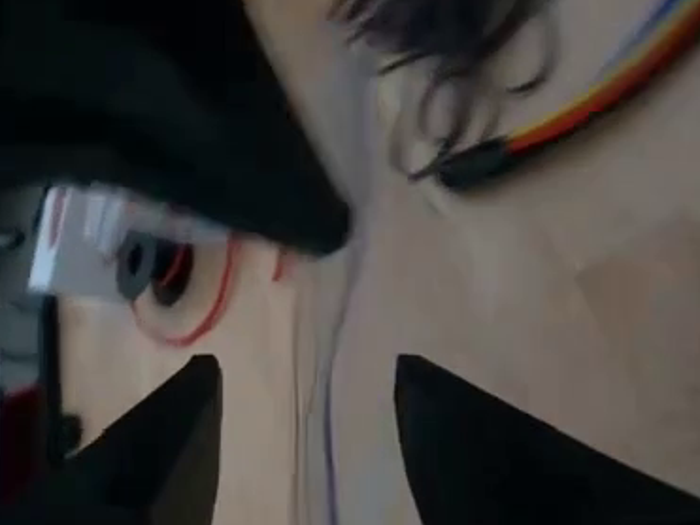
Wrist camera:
Prompt: How far away does the point at (448, 401) sit from the point where this was shot?
[1] 17.8cm
[2] 35.8cm
[3] 8.9cm
Response: 3

Prompt: Could you check which is nearer to the camera, the point at (559, 388) or the point at (416, 397)?
[1] the point at (416, 397)
[2] the point at (559, 388)
Response: 1

Prompt: Camera distance of the point at (40, 354)?
[1] 117.2cm
[2] 62.6cm
Response: 2

